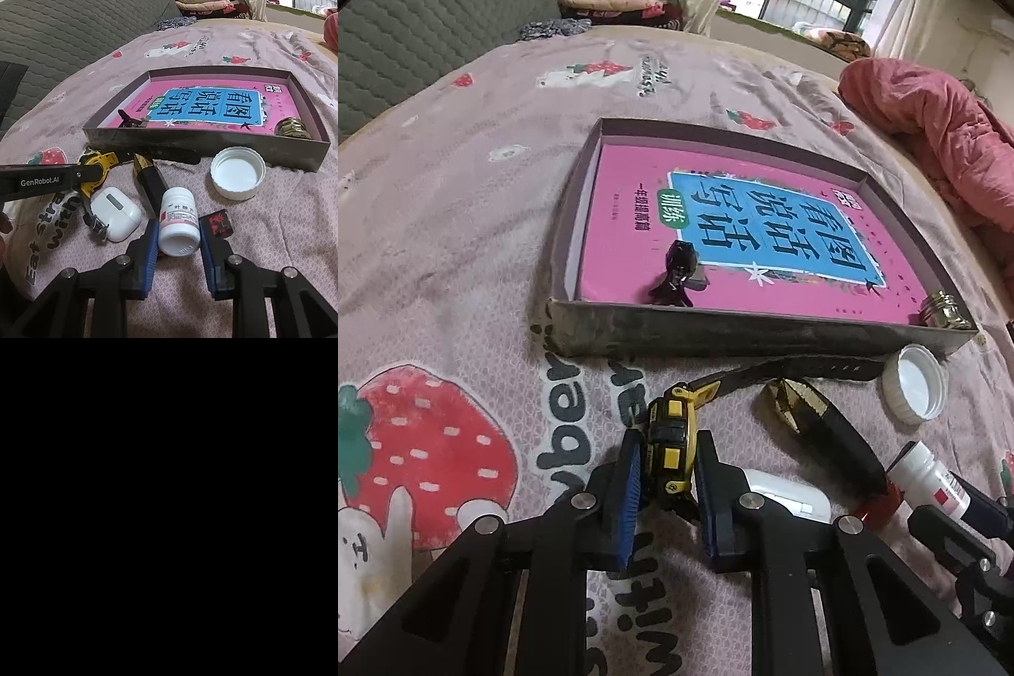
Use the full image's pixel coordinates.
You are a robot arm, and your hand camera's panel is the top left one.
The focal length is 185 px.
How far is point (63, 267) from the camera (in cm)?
14.5
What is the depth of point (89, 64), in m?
0.67
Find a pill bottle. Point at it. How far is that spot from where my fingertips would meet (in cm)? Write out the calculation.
Where the fingertips would meet: at (181, 228), depth ≈ 12.9 cm
Pill bottle: at (180, 219), depth ≈ 10.6 cm
Forward = object depth - fingertip depth = 10.6 - 12.9 = -2.3 cm
Right of the fingertips ≈ -0.1 cm
Down from the fingertips ≈ -1.2 cm
Straight-line distance = √(forward² + right² + down²) = √((-2.3)² + (-0.1)² + (-1.2)²) = 2.6 cm
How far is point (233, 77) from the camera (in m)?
0.32
